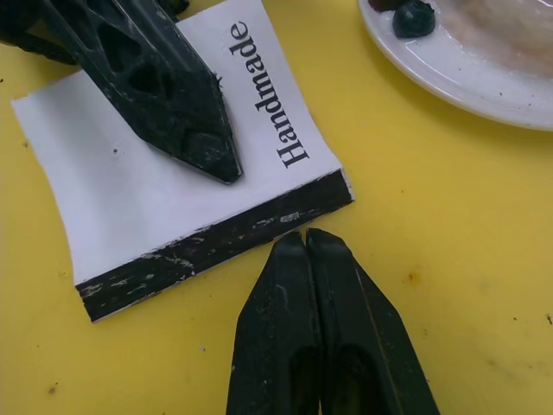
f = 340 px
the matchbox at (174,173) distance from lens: 10.3 centimeters
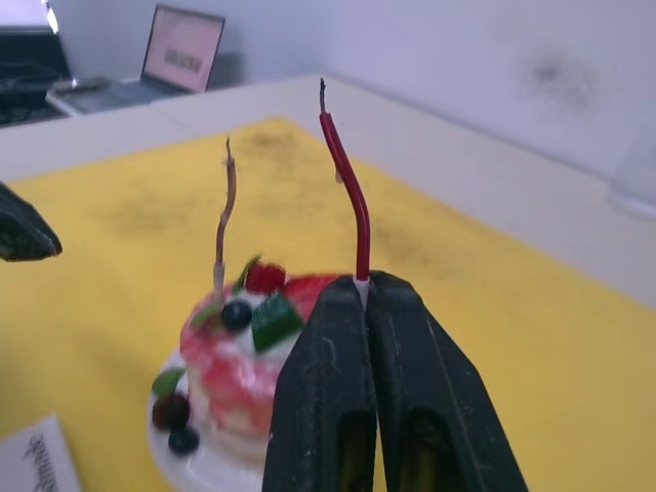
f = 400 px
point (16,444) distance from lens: 20.2 centimeters
